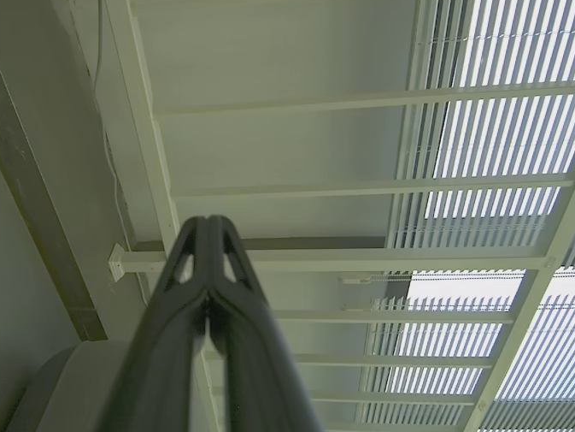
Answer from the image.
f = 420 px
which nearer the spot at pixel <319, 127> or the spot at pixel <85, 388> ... the spot at pixel <85, 388>
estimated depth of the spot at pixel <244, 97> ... 996 mm
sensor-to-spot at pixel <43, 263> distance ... 777 mm
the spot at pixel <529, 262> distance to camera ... 1034 mm
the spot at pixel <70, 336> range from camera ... 883 mm
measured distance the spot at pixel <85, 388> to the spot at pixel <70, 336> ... 297 mm
